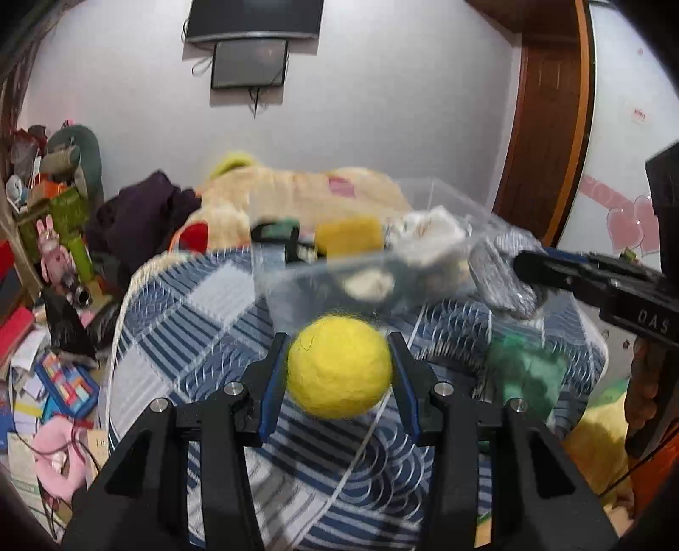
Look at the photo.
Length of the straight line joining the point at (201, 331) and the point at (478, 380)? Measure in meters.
0.246 m
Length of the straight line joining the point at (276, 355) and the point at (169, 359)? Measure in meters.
0.154 m
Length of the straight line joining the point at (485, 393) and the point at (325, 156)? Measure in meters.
1.579 m
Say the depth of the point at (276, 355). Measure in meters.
0.101 m
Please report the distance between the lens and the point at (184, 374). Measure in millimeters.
176 mm
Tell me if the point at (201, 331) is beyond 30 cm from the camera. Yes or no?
no
